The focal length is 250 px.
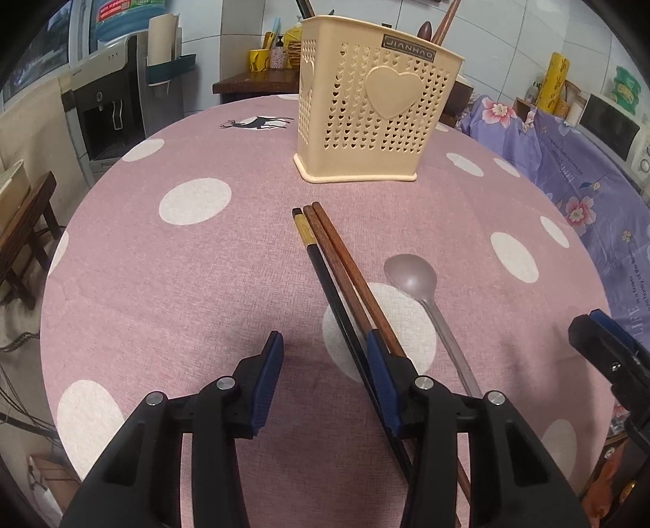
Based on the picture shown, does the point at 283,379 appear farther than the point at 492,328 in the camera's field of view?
No

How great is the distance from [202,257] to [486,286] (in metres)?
0.218

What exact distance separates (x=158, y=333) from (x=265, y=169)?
7.27 inches

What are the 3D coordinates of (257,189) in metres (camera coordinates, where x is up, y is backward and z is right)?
(0.074, -0.209, -0.061)

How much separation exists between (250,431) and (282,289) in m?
0.096

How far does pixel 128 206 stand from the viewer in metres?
0.180

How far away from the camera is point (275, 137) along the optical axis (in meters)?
0.285

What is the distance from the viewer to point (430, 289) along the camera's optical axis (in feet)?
0.535

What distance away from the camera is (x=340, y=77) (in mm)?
146

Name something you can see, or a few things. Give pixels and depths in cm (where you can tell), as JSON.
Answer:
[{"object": "cream perforated utensil holder", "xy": [374, 110], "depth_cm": 17.5}, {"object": "pink dotted tablecloth", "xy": [183, 284], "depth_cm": 14.1}, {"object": "grey spoon", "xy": [414, 280], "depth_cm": 16.6}, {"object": "wooden stool", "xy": [24, 228]}]

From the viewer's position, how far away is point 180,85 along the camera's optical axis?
589mm

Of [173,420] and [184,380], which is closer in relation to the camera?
[173,420]

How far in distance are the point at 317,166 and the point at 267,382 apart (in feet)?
0.618

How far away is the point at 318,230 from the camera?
17.6cm

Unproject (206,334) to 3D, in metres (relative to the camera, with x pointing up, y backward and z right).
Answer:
(-0.034, -0.125, -0.066)

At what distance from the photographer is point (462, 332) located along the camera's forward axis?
0.145 m

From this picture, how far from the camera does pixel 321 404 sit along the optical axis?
0.111 meters

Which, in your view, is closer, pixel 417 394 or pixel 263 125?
pixel 417 394
